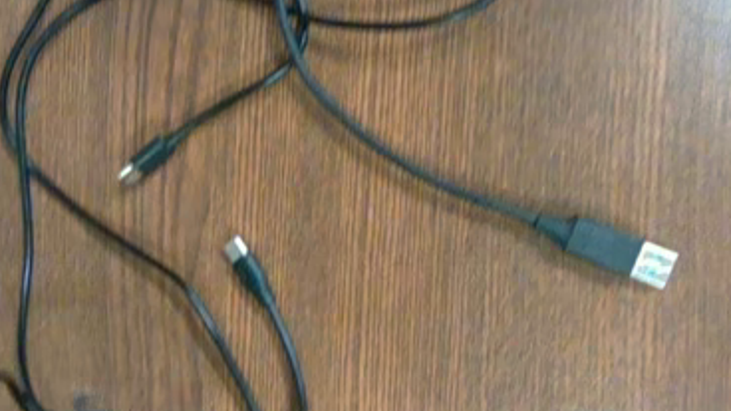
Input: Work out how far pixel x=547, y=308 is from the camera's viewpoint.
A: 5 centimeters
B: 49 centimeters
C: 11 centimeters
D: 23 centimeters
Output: D
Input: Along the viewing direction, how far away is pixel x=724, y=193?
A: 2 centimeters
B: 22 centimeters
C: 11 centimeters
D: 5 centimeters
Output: B
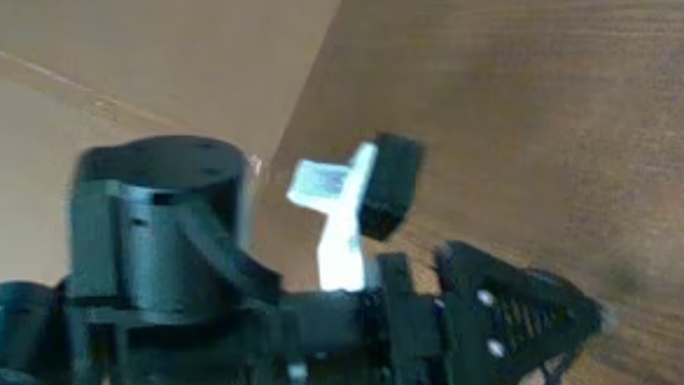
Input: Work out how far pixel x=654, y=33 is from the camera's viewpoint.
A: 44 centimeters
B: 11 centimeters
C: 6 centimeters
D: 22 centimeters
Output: A
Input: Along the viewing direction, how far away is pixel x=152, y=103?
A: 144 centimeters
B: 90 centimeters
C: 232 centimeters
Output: B
